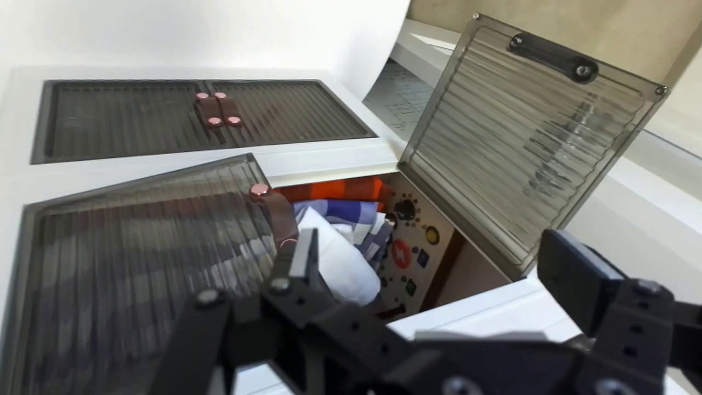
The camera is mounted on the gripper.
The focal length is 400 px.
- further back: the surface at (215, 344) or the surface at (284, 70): the surface at (284, 70)
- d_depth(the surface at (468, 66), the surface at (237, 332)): 13.0 inches
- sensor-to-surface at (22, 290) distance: 11.1 inches
